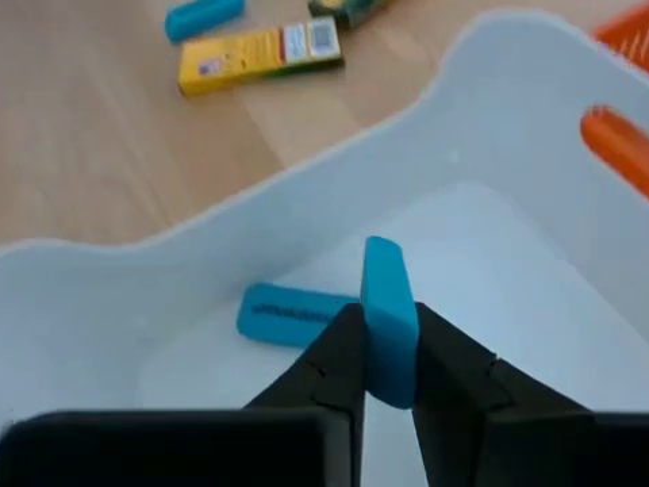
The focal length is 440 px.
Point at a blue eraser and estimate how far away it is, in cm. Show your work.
Location: (285, 313)
Endpoints: (291, 345), (300, 289)
Apparent size = √((300 - 291)² + (345 - 289)²) = 57 px
True size ≈ 2.2 cm
Distance from the camera = focal length × true size / apparent size = 440 × 2.2 / 57 = 17.0 cm
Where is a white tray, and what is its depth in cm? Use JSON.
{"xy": [622, 310], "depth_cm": 16.0}
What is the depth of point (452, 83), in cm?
15.2
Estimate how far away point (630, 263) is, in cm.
14.9
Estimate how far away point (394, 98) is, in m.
0.240
